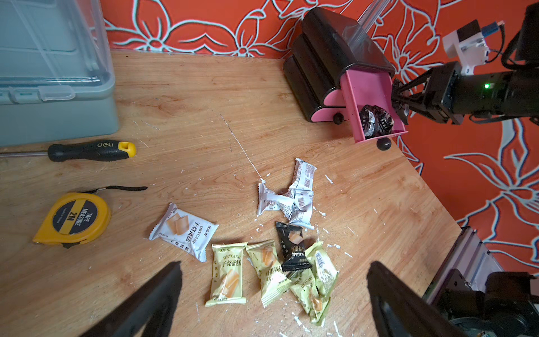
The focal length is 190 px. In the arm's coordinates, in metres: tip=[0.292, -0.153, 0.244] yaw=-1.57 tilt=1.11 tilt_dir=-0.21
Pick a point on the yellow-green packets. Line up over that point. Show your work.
Yellow-green packets: pixel (227, 273)
Where the gripper would land: (213, 288)
Error right in the picture ≈ 0.015 m
Error up in the picture ≈ 0.016 m
Picture right, in the arm's axes = (cos(yaw), sin(yaw)) = (cos(-1.57), sin(-1.57)) = (0.001, -1.000)
Picture up, in the arm's axes = (-sin(yaw), cos(yaw)) = (1.000, 0.001)
Move = error right · picture right + error up · picture up = 0.015 · (0.001, -1.000) + 0.016 · (1.000, 0.001) = (0.016, -0.015) m
Goal = tip + move = (0.292, -0.153) + (0.016, -0.015) = (0.308, -0.168) m
Length of the move = √(0.016² + (-0.015)²) = 0.022 m
Lined up before moving (within 0.02 m)? 0.022 ≥ 0.02, so no
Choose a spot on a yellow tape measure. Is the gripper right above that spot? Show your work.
Yellow tape measure: pixel (72, 218)
Where the gripper would land: (213, 288)
Error right in the picture ≈ -0.183 m
Error up in the picture ≈ 0.065 m
Picture right, in the arm's axes = (cos(yaw), sin(yaw)) = (cos(-1.57), sin(-1.57)) = (0.001, -1.000)
Picture up, in the arm's axes = (-sin(yaw), cos(yaw)) = (1.000, 0.001)
Move = error right · picture right + error up · picture up = -0.183 · (0.001, -1.000) + 0.065 · (1.000, 0.001) = (0.065, 0.183) m
Goal = tip + move = (0.292, -0.153) + (0.065, 0.183) = (0.357, 0.030) m
Length of the move = √(0.065² + 0.183²) = 0.194 m
Lined up (within 0.02 m)? 0.194 ≥ 0.02, so no
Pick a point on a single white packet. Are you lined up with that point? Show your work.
Single white packet: pixel (183, 230)
Where the gripper would land: (213, 288)
Error right in the picture ≈ -0.054 m
Error up in the picture ≈ 0.066 m
Picture right, in the arm's axes = (cos(yaw), sin(yaw)) = (cos(-1.57), sin(-1.57)) = (0.001, -1.000)
Picture up, in the arm's axes = (-sin(yaw), cos(yaw)) = (1.000, 0.001)
Move = error right · picture right + error up · picture up = -0.054 · (0.001, -1.000) + 0.066 · (1.000, 0.001) = (0.066, 0.054) m
Goal = tip + move = (0.292, -0.153) + (0.066, 0.054) = (0.358, -0.099) m
Length of the move = √(0.066² + 0.054²) = 0.085 m
Lined up (within 0.02 m)? 0.085 ≥ 0.02, so no
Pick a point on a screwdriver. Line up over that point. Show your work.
Screwdriver: pixel (90, 150)
Where the gripper would land: (213, 288)
Error right in the picture ≈ -0.204 m
Error up in the picture ≈ 0.156 m
Picture right, in the arm's axes = (cos(yaw), sin(yaw)) = (cos(-1.57), sin(-1.57)) = (0.001, -1.000)
Picture up, in the arm's axes = (-sin(yaw), cos(yaw)) = (1.000, 0.001)
Move = error right · picture right + error up · picture up = -0.204 · (0.001, -1.000) + 0.156 · (1.000, 0.001) = (0.156, 0.204) m
Goal = tip + move = (0.292, -0.153) + (0.156, 0.204) = (0.448, 0.051) m
Length of the move = √(0.156² + 0.204²) = 0.257 m
Lined up before moving (within 0.02 m)? 0.257 ≥ 0.02, so no
